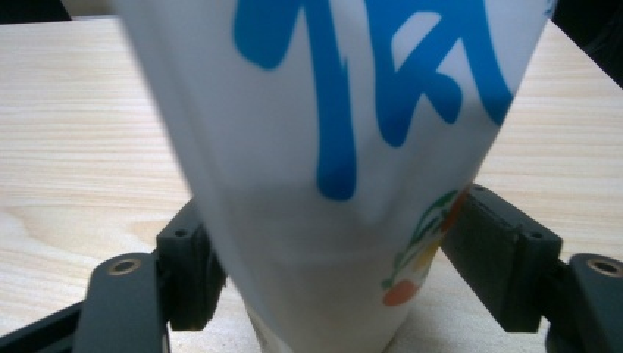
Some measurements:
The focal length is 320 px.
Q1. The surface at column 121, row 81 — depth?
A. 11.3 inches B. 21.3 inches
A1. A

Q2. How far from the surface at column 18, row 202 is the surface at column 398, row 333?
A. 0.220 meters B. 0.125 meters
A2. A

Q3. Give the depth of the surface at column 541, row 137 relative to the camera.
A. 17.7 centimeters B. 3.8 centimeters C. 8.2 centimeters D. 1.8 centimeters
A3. A

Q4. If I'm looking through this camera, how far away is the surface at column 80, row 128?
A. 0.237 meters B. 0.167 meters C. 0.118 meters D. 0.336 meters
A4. A

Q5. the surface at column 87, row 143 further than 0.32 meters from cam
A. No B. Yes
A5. A

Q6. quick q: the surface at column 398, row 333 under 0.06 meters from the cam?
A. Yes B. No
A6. B

